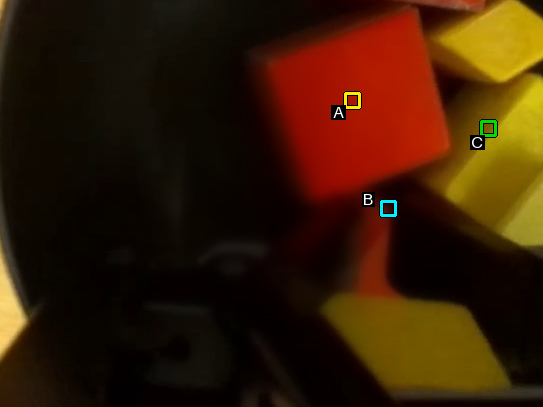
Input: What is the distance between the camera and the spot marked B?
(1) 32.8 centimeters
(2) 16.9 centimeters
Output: (2) 16.9 centimeters
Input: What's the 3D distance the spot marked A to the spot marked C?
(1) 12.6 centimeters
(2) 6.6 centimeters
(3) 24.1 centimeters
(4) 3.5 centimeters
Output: (4) 3.5 centimeters
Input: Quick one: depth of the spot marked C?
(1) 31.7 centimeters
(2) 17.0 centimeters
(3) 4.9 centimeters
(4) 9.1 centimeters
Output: (2) 17.0 centimeters
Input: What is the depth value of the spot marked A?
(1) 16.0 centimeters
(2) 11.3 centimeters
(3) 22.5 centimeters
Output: (1) 16.0 centimeters
